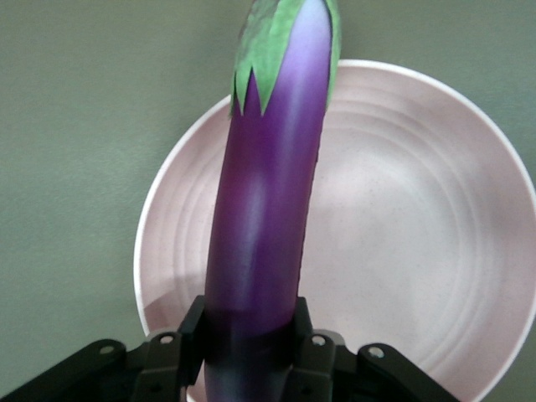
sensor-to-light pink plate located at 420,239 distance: 17.8cm
